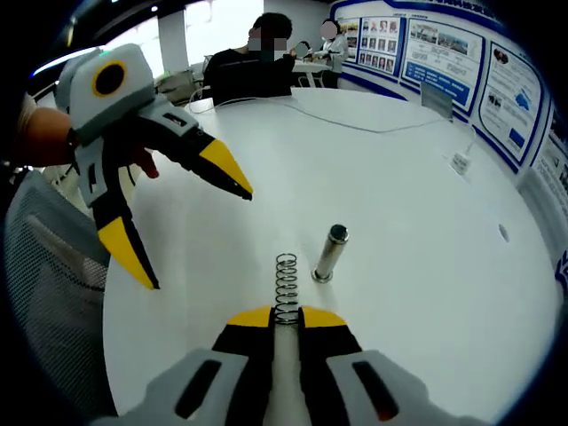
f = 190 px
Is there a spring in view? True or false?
True.
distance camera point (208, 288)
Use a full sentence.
Point (208, 288) is at a depth of 13 cm.
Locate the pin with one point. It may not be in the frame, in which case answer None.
(330, 253)
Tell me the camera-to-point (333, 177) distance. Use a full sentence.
From the lens, point (333, 177) is about 22 cm away.
